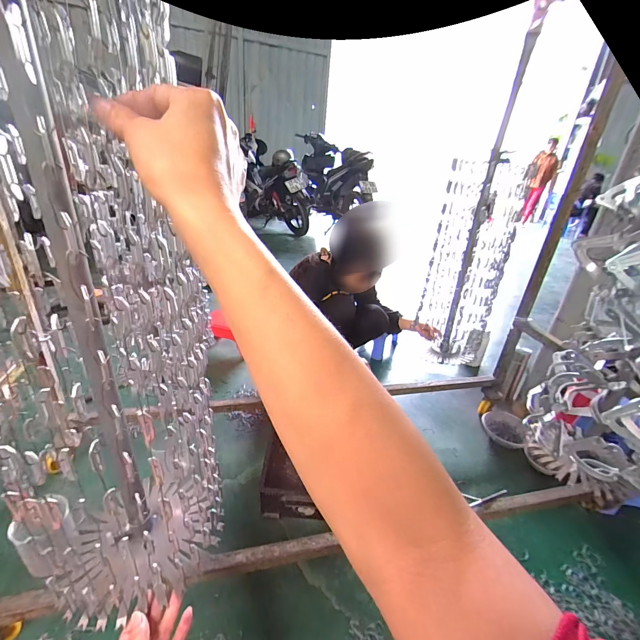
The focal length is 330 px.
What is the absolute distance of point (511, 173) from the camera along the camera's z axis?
0.971 meters

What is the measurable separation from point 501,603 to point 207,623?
2.574 ft

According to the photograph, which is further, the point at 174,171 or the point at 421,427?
the point at 421,427

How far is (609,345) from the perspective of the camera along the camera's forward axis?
0.565 metres

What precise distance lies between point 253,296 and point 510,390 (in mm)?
1554

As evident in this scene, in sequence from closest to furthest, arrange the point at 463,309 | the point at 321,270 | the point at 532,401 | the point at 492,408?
the point at 532,401
the point at 463,309
the point at 321,270
the point at 492,408

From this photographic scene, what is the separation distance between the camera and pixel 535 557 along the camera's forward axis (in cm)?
87.6

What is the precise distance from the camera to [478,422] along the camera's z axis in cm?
130.1

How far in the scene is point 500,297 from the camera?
2.154 m

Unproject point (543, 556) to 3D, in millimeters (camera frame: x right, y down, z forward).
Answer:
(584, 619, 871)

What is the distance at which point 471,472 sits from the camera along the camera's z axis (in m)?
1.126

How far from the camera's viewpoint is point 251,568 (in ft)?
2.131

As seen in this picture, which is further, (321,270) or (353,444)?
(321,270)

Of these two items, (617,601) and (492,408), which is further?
(492,408)

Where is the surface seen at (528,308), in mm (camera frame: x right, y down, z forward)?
(703, -38, 1122)

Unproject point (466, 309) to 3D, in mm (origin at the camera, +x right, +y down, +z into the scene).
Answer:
(456, -33, 1034)

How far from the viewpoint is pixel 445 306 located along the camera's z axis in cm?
114.3

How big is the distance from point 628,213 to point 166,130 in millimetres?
685

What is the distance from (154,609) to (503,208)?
118.3 cm

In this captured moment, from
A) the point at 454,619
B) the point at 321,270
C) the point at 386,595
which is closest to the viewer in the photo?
the point at 454,619

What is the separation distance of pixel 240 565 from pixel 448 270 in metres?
0.993

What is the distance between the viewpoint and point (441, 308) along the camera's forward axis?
3.864 feet

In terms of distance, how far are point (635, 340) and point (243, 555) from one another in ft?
2.671
